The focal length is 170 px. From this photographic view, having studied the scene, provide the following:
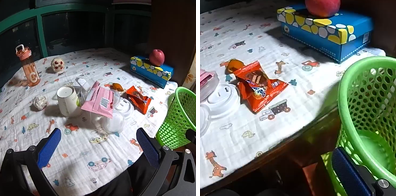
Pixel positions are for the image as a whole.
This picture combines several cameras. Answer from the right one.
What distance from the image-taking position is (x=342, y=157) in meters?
0.099

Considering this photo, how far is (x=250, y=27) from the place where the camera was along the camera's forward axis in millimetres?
551

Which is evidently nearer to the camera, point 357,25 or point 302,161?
point 357,25

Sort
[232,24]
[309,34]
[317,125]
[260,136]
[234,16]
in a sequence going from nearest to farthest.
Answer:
[260,136] → [317,125] → [309,34] → [232,24] → [234,16]

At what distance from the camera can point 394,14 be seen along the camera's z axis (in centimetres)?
32.8

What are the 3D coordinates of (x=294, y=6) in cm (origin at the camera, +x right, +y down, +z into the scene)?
(0.1, -27.3, 44.4)

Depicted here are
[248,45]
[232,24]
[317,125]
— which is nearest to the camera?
[317,125]

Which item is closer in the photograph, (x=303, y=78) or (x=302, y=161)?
(x=303, y=78)

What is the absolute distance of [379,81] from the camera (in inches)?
13.54

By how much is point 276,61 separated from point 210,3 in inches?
23.82

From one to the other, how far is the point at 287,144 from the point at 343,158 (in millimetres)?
180

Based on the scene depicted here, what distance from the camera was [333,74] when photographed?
35.1cm

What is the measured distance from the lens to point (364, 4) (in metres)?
0.381

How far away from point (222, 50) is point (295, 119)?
33.2cm

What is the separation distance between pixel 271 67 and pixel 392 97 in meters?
0.303

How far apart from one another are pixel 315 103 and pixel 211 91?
0.655 feet

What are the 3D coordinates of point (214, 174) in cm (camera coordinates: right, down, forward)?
(-11.8, 11.4, 20.1)

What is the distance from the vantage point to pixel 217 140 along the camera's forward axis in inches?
9.60

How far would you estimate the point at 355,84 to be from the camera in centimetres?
30.8

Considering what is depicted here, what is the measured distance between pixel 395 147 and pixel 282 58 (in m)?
0.398

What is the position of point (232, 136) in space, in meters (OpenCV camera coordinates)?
(-0.106, 0.063, 0.251)

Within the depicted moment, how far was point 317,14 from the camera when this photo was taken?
355 millimetres

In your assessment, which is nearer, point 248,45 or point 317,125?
point 317,125
